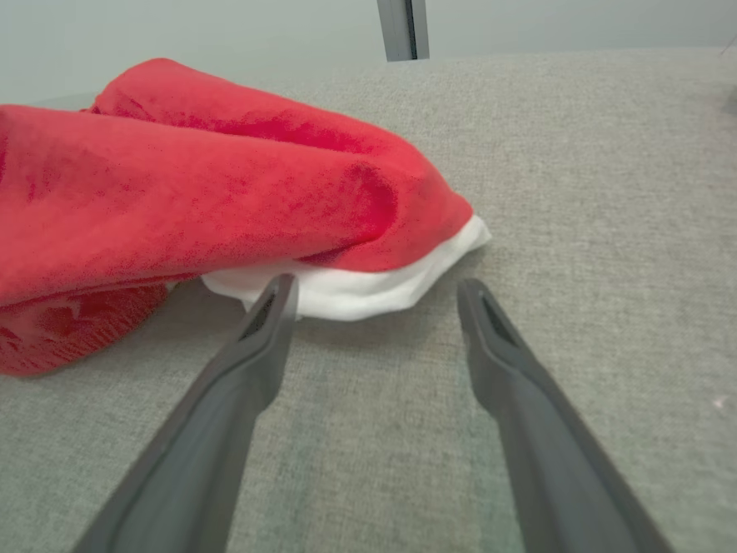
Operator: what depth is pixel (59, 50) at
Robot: approximately 28 inches
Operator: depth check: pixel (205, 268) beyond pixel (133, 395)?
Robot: no
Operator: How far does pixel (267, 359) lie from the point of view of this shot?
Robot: approximately 3 inches
